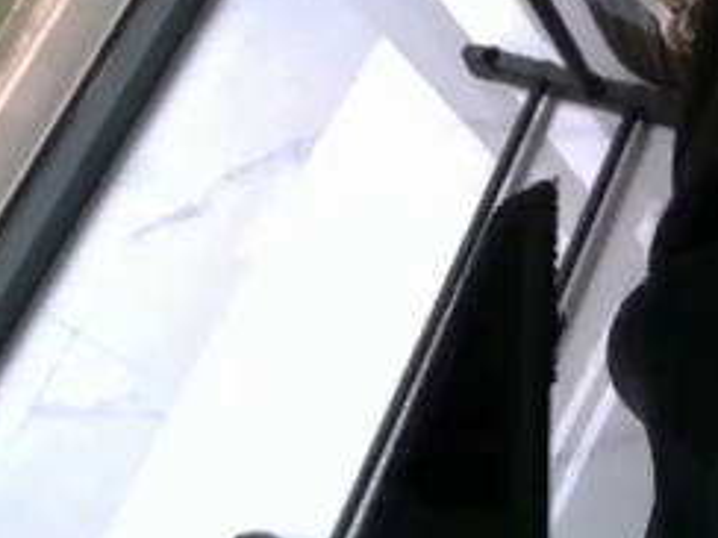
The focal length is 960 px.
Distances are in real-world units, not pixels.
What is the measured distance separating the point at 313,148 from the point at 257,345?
300mm

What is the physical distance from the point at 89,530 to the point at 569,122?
85.2cm

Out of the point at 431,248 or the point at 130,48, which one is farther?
the point at 130,48

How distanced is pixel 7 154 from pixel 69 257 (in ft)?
0.576

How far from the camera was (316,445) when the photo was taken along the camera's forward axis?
1.288 metres

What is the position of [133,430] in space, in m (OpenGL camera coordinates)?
(-0.302, -0.224, -1.426)

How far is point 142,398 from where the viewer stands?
1.440 meters

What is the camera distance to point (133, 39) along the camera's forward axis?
1.610 metres

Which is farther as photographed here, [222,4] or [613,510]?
[222,4]

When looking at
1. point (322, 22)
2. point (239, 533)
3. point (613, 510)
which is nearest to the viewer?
point (613, 510)

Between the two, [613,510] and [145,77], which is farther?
[145,77]

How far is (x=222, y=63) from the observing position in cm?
158.5

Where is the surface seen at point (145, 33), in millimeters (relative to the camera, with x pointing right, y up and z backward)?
(-328, 374, -1601)

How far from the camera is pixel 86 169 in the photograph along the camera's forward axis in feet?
5.167

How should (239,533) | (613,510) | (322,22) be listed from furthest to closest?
(322,22)
(239,533)
(613,510)

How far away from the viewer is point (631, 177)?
1.196 m

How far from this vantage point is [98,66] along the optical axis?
160.6cm

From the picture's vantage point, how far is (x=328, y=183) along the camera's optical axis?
55.74 inches

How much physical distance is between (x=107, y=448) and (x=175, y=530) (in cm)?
17.1

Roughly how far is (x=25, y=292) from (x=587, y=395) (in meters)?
0.880

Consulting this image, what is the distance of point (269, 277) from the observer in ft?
4.627

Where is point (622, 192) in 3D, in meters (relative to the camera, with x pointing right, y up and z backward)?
(0.337, 0.097, -1.197)

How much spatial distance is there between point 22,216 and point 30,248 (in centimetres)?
6.0
